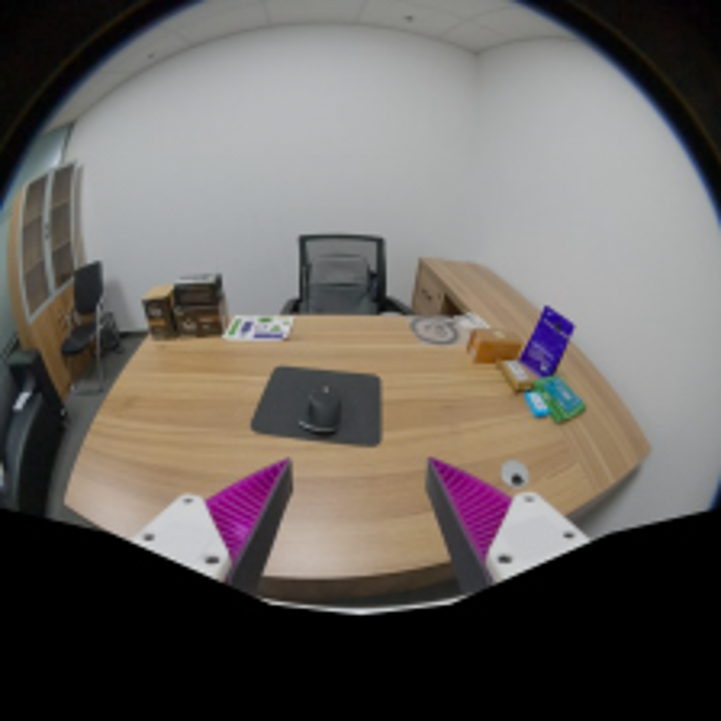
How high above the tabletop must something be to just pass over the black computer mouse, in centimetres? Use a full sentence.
Measured up from the tabletop, the highest point of the black computer mouse is at 3.5 centimeters.
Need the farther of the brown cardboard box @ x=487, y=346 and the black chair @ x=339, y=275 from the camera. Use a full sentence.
When the brown cardboard box @ x=487, y=346 and the black chair @ x=339, y=275 are compared by camera distance, the farther is the black chair.
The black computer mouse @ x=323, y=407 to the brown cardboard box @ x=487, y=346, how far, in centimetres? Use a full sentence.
From the black computer mouse @ x=323, y=407 to the brown cardboard box @ x=487, y=346 it is 48.3 centimeters.
